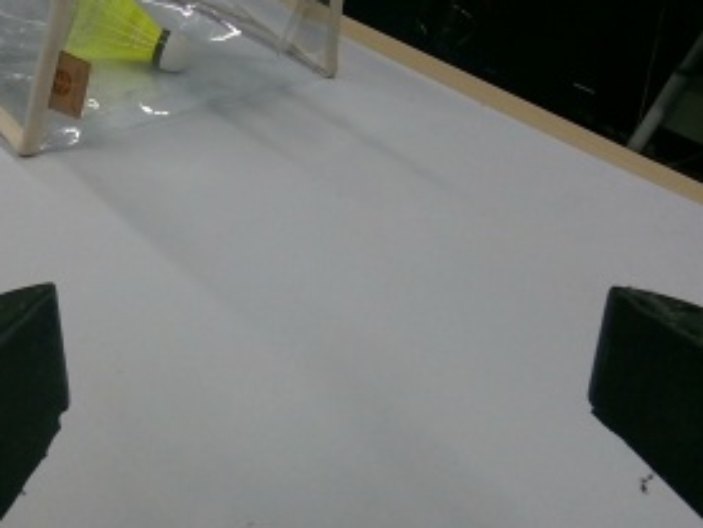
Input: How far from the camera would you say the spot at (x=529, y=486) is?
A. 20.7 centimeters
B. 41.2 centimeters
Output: A. 20.7 centimeters
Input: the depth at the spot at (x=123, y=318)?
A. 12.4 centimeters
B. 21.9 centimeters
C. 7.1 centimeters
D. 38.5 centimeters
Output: B. 21.9 centimeters
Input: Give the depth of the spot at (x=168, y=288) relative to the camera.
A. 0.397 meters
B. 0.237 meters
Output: B. 0.237 meters
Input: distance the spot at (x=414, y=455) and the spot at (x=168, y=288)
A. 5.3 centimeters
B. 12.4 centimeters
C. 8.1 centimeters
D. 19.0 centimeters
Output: B. 12.4 centimeters
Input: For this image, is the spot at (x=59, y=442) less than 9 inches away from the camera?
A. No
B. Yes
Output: B. Yes
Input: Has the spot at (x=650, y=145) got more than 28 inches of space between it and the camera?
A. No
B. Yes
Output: B. Yes
